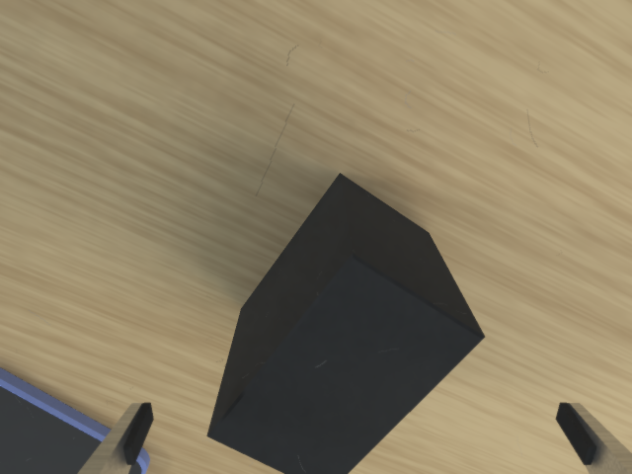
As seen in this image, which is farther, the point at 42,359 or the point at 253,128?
the point at 42,359

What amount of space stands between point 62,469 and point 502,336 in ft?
0.724

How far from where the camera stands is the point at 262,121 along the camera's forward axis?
0.174 m

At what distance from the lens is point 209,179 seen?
0.182m

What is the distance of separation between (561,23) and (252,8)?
104 mm

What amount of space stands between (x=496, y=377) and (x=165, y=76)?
0.191 meters

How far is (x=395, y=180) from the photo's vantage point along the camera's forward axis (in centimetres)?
18.2

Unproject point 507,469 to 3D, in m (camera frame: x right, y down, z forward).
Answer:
(0.099, 0.120, 0.245)

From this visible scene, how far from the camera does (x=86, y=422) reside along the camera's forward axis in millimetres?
227

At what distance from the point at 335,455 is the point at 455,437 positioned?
118 mm

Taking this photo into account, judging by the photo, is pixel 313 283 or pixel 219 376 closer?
pixel 313 283

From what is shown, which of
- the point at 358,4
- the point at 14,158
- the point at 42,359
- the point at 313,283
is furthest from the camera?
the point at 42,359

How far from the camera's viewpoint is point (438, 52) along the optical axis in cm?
16.4

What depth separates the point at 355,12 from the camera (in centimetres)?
15.9

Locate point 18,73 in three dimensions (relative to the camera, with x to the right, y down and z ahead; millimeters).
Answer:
(-104, -57, 167)

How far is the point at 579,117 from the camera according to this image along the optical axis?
0.173 meters

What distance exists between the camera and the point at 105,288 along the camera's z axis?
0.202 m
